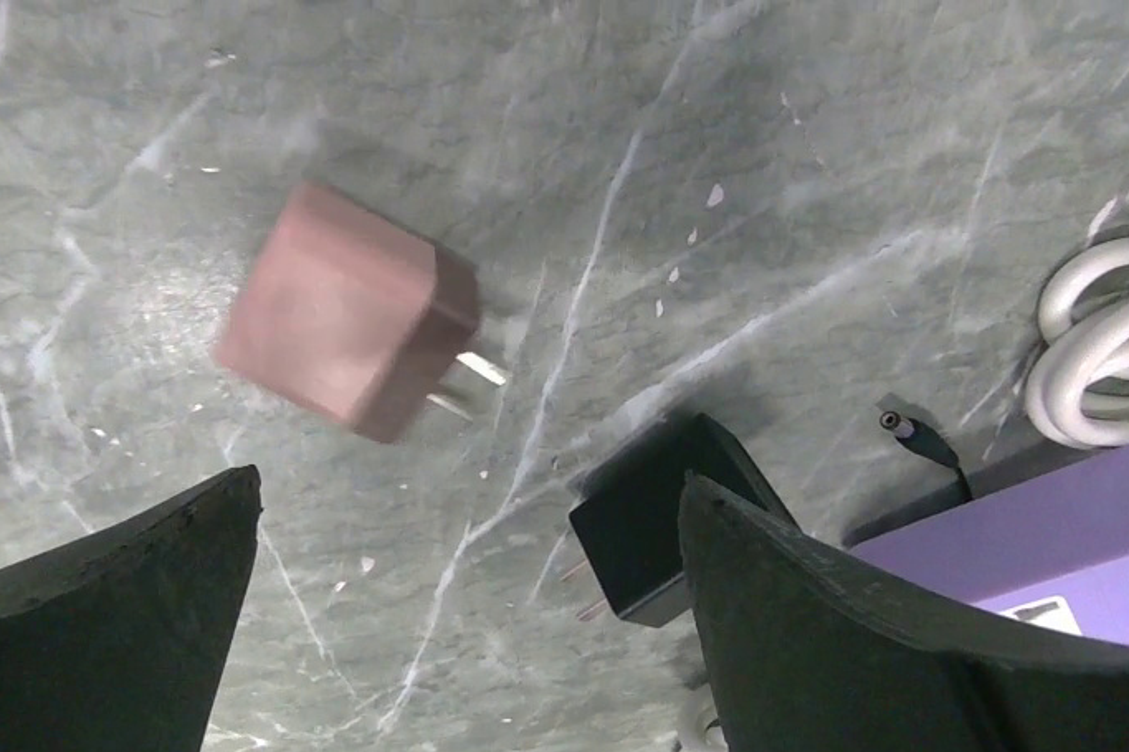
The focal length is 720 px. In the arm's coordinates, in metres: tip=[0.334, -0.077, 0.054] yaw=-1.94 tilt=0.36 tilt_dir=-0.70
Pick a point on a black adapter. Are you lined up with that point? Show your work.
Black adapter: at (648, 518)
Where the gripper would land: (455, 384)
Gap right in the image ≈ 0.049 m
Gap up in the image ≈ -0.032 m
Image right, in the arm's axes = (cos(yaw), sin(yaw)) = (cos(-1.94), sin(-1.94)) = (-0.361, -0.933)
Image up, in the arm's axes = (-sin(yaw), cos(yaw)) = (0.933, -0.361)
Move = gap right × image right + gap up × image up = 0.049 × (-0.361, -0.933) + (-0.032) × (0.933, -0.361) = (-0.048, -0.034) m
New position = tip + move = (0.334, -0.077) + (-0.048, -0.034) = (0.286, -0.111) m
Distance to move = √((-0.048)² + (-0.034)²) = 0.059 m
Lined up (within 0.02 m)? 0.059 ≥ 0.02, so no
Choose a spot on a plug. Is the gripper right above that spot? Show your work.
Plug: at (346, 316)
Where the gripper would land: (455, 384)
Gap right in the image ≈ -0.024 m
Gap up in the image ≈ 0.031 m
Image right, in the arm's axes = (cos(yaw), sin(yaw)) = (cos(-1.94), sin(-1.94)) = (-0.361, -0.933)
Image up, in the arm's axes = (-sin(yaw), cos(yaw)) = (0.933, -0.361)
Move = gap right × image right + gap up × image up = -0.024 × (-0.361, -0.933) + 0.031 × (0.933, -0.361) = (0.038, 0.011) m
New position = tip + move = (0.334, -0.077) + (0.038, 0.011) = (0.372, -0.066) m
Distance to move = √(0.038² + 0.011²) = 0.040 m
Lined up (within 0.02 m)? 0.040 ≥ 0.02, so no
